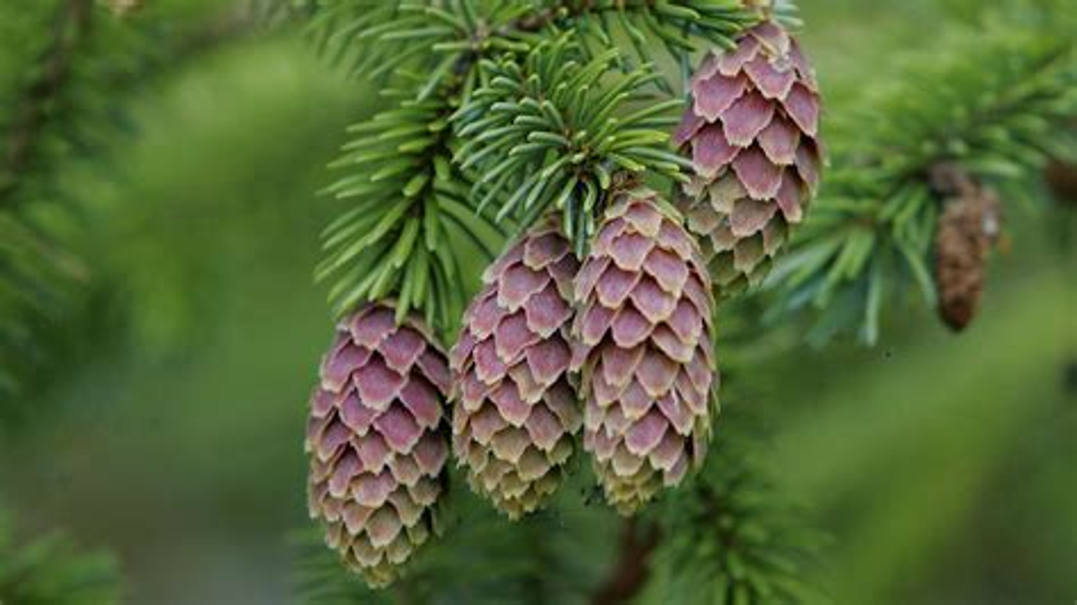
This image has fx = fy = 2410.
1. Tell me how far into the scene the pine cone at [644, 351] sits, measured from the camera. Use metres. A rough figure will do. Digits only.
0.33
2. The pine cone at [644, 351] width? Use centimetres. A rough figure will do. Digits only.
2
